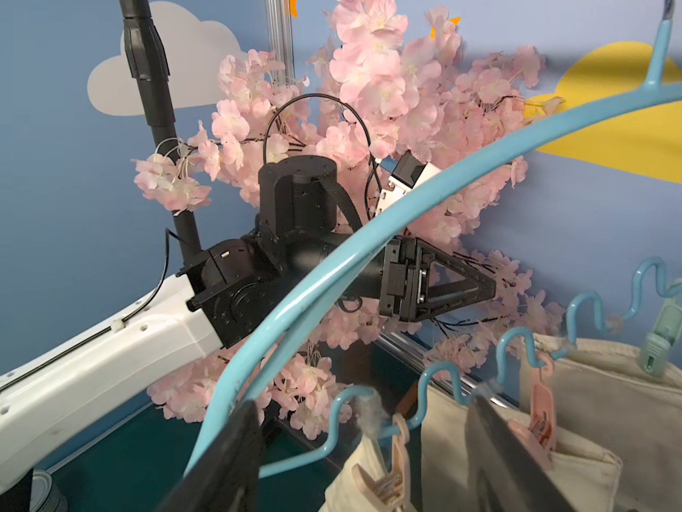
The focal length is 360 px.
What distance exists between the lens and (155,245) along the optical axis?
707 millimetres

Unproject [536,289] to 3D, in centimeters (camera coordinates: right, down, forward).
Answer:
(29.2, 4.3, 53.2)

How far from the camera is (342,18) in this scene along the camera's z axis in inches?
9.24

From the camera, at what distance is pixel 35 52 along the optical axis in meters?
0.48

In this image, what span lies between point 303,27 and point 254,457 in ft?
2.38

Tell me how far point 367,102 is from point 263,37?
0.57 meters

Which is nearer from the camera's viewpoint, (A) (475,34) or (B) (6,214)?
(A) (475,34)

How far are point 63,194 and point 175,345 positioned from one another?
17.01 inches

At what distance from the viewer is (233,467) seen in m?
0.08

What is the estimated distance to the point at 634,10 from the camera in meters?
0.34

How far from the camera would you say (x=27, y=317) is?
601mm

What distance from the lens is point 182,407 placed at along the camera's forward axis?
1.295 feet

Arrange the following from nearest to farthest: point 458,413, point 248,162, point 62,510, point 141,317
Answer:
point 458,413 < point 141,317 < point 248,162 < point 62,510

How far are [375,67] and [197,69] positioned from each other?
52.4 cm

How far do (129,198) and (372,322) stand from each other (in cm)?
47.6

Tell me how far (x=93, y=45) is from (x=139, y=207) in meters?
0.25

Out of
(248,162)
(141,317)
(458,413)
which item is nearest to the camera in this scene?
(458,413)

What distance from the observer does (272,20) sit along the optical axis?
679 mm

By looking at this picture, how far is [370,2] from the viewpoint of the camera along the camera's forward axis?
0.23 meters

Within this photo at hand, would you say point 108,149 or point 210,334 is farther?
point 108,149

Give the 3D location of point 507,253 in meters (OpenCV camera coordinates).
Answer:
(0.257, -0.006, 0.542)

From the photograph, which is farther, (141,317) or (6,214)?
(6,214)

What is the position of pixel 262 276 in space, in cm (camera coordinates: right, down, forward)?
(-6.6, 1.4, 31.0)
